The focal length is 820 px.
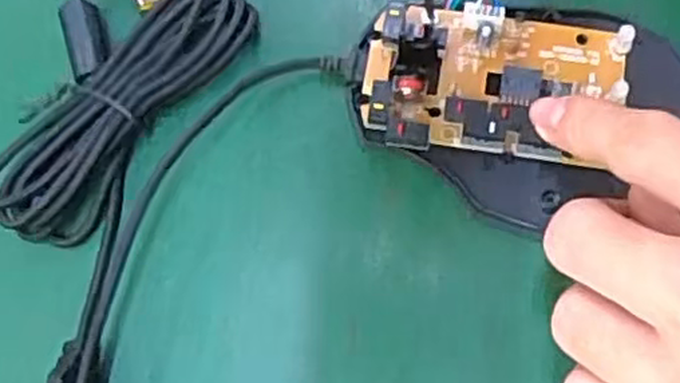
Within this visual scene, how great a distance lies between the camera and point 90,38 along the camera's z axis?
0.873ft

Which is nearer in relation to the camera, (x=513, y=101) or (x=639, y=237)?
(x=639, y=237)

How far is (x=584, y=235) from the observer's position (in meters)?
0.19

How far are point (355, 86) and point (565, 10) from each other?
72 mm

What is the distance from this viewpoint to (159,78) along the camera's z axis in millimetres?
258

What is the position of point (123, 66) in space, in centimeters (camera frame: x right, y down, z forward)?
(-6.6, -3.9, 25.7)

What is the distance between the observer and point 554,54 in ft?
0.83

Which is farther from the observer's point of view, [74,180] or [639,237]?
[74,180]

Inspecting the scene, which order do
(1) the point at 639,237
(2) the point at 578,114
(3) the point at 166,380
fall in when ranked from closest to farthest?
(1) the point at 639,237 < (2) the point at 578,114 < (3) the point at 166,380

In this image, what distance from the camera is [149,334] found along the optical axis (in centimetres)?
25.0

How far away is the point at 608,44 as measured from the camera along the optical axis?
0.25 metres

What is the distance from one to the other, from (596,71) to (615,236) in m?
0.08

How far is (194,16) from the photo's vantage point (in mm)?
262

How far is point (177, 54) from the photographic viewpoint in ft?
0.85

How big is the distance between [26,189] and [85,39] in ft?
0.17

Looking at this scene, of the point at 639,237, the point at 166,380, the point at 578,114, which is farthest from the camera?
the point at 166,380

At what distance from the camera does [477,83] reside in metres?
0.25

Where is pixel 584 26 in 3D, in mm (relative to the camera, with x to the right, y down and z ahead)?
(78, -53, 259)

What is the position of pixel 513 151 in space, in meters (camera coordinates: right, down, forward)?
(0.053, -0.012, 0.248)

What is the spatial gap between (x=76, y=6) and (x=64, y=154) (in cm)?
5.1

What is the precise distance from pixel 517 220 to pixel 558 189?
0.02 metres
